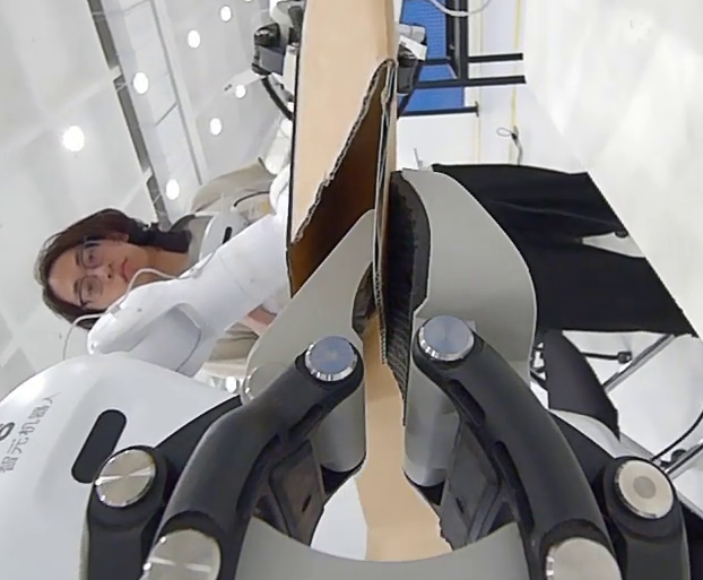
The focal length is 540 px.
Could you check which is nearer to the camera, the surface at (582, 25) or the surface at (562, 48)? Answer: The surface at (582, 25)
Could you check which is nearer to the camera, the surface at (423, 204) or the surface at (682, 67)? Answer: The surface at (423, 204)
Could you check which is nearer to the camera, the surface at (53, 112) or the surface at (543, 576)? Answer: The surface at (543, 576)
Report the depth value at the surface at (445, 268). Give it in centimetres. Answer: 10.2 cm
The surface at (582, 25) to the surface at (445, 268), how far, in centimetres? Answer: 54.0 cm
